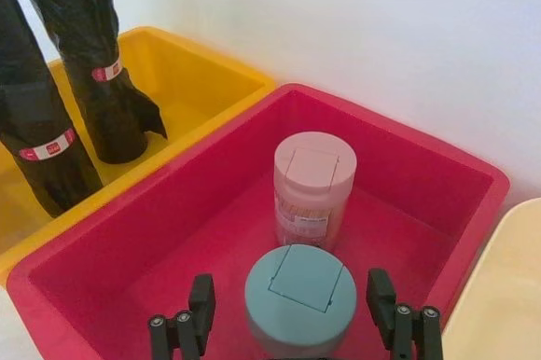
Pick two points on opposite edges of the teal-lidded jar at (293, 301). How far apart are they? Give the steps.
Physical span: about 4.9 cm
Edge pixels: (245, 301), (355, 301)
Span in the image = 355 - 245 = 110 px
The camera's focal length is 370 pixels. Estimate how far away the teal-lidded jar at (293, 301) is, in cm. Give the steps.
Depth = focal length * physical span / span in the image = 370 * 4.9 / 110 = 16.5 cm
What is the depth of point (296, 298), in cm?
15.5
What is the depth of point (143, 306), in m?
0.239
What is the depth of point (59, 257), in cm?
18.8
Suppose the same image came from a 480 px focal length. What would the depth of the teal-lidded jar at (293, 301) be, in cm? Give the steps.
Depth = focal length * physical span / span in the image = 480 * 4.9 / 110 = 21.4 cm
